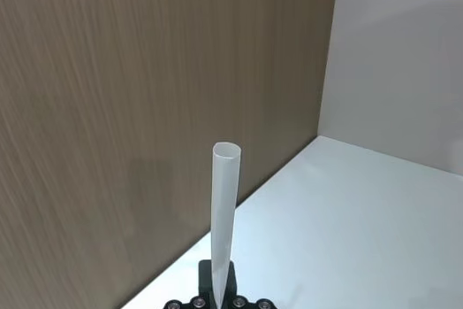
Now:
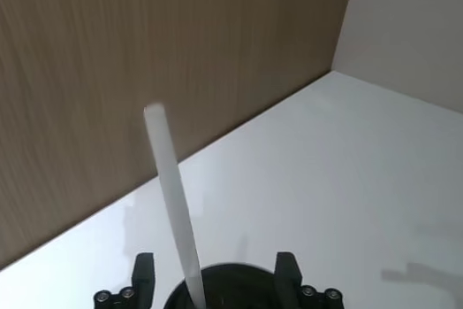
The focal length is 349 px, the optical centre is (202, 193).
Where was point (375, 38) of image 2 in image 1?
[354, 110]
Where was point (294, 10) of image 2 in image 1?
[279, 100]
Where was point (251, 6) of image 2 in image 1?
[241, 108]
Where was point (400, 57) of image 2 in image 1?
[378, 126]
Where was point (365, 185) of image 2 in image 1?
[359, 250]
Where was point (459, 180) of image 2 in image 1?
[445, 236]
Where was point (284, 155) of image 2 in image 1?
[284, 226]
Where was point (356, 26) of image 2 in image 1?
[335, 100]
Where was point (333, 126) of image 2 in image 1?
[325, 192]
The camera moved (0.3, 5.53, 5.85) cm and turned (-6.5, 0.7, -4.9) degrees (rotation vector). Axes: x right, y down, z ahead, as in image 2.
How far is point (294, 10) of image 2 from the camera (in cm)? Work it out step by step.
In image 1: (279, 100)
Lens distortion: small
Corrected for the turn = (279, 100) rotated by (6.5, -0.7, 4.9) degrees = (287, 64)
Shift in y = 64 − 10 = 54 px
Pixels from centre = 64 − 193 = -129 px
Depth = (focal length × move down − pixels from centre × move ahead) ÷ shift = (349 × 5.53 − (-129) × 5.85) ÷ 54 = (1929.97 − (-754.65)) ÷ 54 = 2684.62 ÷ 54 = 49.7 cm
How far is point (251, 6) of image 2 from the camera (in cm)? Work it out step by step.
In image 1: (241, 108)
Lens distortion: small
Corrected for the turn = (241, 108) rotated by (6.5, -0.7, 4.9) degrees = (247, 69)
Shift in y = 69 − 6 = 63 px
Pixels from centre = 69 − 193 = -124 px
Depth = (focal length × move down − pixels from centre × move ahead) ÷ shift = (349 × 5.53 − (-124) × 5.85) ÷ 63 = (1929.97 − (-725.4)) ÷ 63 = 2655.37 ÷ 63 = 42.1 cm
